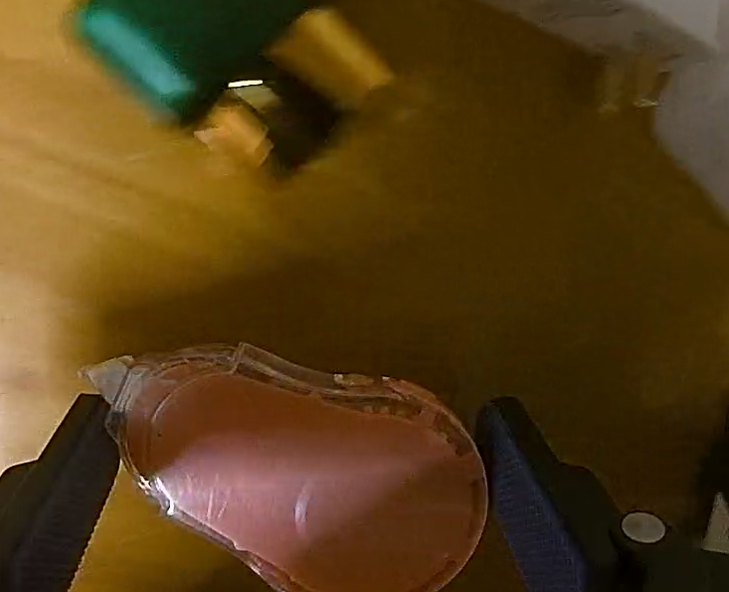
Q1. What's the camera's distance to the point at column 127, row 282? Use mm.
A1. 119 mm

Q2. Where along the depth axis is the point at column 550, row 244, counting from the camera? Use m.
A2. 0.141 m

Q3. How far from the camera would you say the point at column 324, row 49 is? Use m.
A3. 0.113 m

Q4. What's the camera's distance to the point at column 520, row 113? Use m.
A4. 0.135 m

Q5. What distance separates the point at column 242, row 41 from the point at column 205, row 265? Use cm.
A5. 4.6 cm

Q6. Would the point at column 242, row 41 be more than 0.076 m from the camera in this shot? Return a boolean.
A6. true

